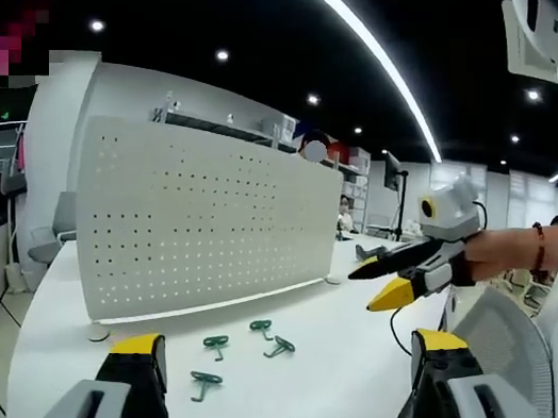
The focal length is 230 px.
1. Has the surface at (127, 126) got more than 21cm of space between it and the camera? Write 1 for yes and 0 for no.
1
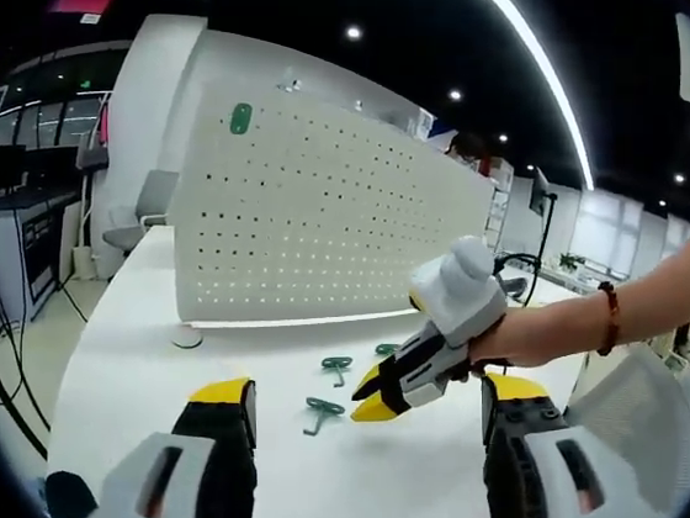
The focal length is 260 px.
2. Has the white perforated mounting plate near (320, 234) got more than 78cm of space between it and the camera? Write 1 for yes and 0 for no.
0
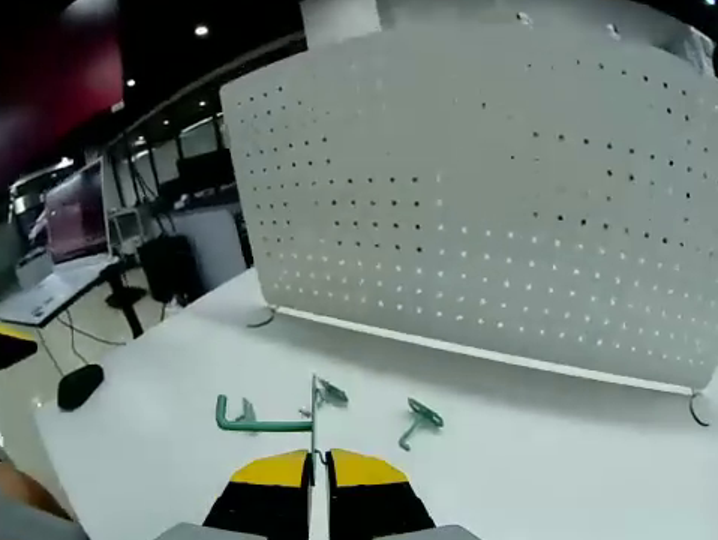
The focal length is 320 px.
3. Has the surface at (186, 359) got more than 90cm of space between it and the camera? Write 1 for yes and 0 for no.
0
